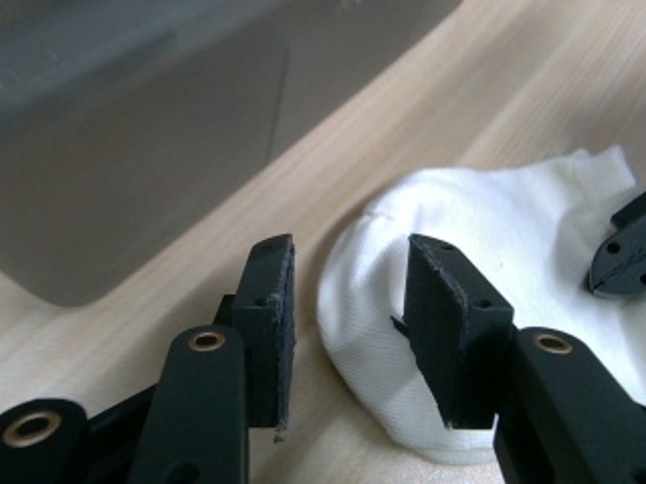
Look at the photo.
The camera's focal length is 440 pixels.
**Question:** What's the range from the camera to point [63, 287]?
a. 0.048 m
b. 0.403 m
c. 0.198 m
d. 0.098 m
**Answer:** d

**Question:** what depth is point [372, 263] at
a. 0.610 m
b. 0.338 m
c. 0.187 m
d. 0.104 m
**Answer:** d

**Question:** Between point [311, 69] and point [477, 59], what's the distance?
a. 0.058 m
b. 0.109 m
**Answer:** b

